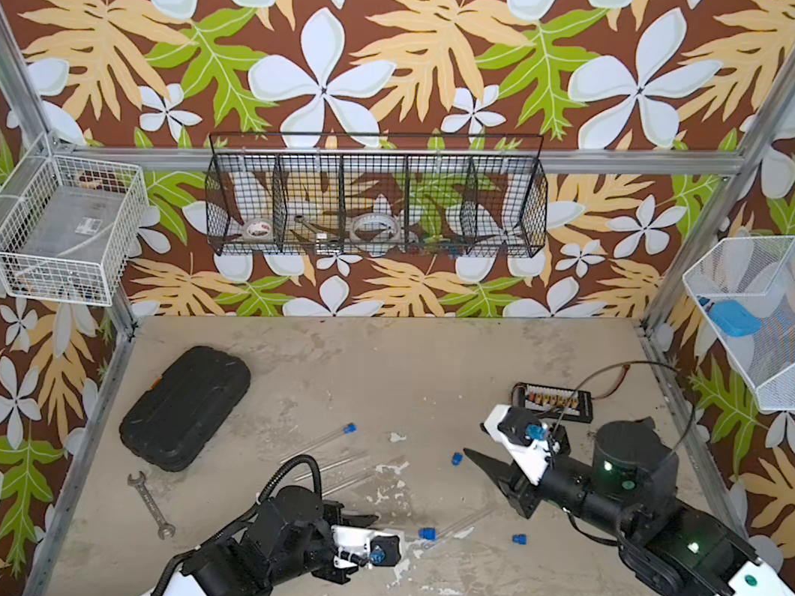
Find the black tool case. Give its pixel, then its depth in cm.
(186, 408), 100.5 cm
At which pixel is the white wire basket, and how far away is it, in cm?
(67, 230), 87.3 cm
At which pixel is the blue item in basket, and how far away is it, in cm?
(736, 321), 86.8 cm
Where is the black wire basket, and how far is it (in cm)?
(431, 196), 99.8 cm
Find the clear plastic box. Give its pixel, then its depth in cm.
(77, 223), 87.5 cm
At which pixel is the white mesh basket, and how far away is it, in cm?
(769, 301), 89.9 cm
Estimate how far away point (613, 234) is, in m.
1.096
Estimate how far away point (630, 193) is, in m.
1.023
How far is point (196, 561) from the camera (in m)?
0.585
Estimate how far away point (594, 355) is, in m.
1.192
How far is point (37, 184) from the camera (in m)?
0.876
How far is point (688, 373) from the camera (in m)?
1.143
